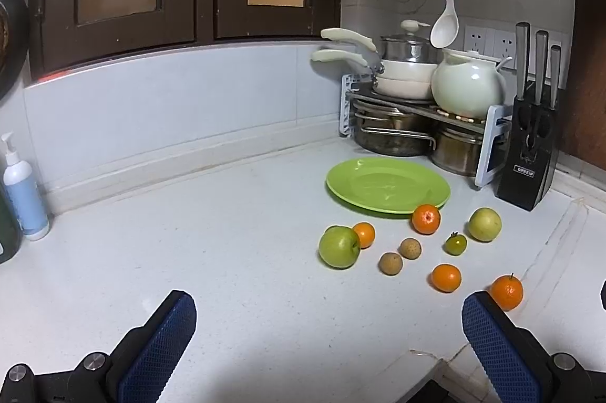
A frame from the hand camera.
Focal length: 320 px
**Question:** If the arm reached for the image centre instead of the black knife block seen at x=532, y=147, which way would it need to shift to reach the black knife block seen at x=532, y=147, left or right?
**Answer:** Right

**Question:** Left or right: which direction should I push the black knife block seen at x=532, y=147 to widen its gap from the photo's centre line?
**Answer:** Right

